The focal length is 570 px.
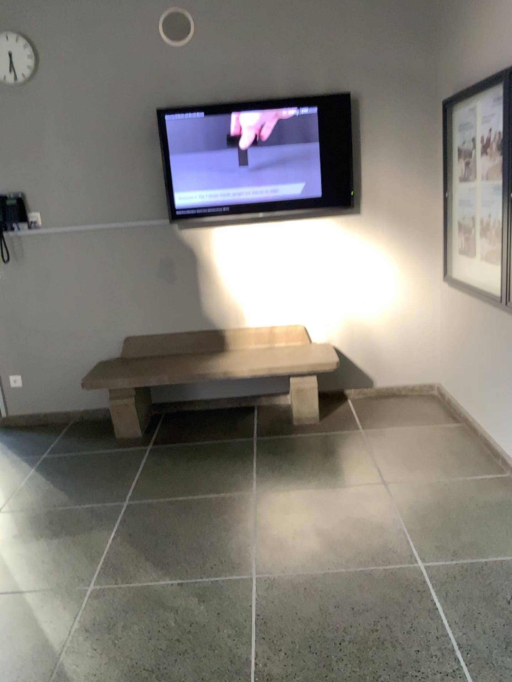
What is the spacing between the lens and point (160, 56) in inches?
146

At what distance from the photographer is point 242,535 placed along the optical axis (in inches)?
105

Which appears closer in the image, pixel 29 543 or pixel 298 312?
pixel 29 543

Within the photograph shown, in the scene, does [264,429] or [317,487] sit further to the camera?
[264,429]

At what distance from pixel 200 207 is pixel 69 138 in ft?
3.24

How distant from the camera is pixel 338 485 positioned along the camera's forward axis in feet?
9.94

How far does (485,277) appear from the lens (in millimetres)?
3215

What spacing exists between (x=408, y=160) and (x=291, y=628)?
3.02 meters

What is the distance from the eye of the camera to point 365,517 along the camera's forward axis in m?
2.71

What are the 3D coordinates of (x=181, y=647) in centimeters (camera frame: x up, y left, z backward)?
(-110, 27, -204)

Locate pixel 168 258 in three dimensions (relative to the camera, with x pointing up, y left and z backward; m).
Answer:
(0.57, 0.63, -4.05)

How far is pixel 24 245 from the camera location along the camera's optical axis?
13.3 feet

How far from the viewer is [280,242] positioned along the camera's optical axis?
4016 mm

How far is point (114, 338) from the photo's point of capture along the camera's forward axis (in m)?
4.20

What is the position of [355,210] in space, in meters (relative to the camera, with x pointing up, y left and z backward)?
(0.88, -0.67, -3.94)

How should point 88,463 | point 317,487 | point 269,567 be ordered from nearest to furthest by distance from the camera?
point 269,567 → point 317,487 → point 88,463

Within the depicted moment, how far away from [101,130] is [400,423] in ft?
9.09

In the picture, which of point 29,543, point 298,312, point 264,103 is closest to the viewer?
point 29,543

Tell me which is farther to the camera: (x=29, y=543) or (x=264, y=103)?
(x=264, y=103)

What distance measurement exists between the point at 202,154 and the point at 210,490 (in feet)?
7.08

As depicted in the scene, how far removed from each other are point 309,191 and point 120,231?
1342 millimetres

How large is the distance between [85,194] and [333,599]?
9.95ft

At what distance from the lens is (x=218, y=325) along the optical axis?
4.17 metres
